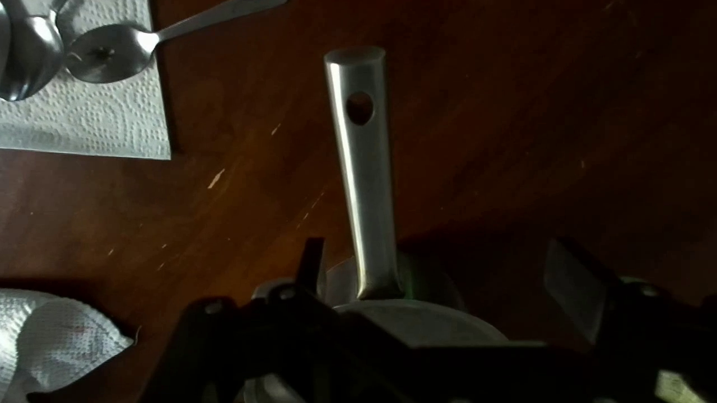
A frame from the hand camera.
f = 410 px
Find the distance between the paper towel at (112, 120) and the camera.
0.276 m from the camera.
What's the distance to the spot at pixel (316, 114) from the camera position?
The depth is 0.274 m.
At what distance from the camera does the spot at pixel (479, 220) appear?
Close to 0.312 m.
What distance separates the paper towel at (112, 120) from the spot at pixel (46, 145)?
Somewhere around 0.052 m.
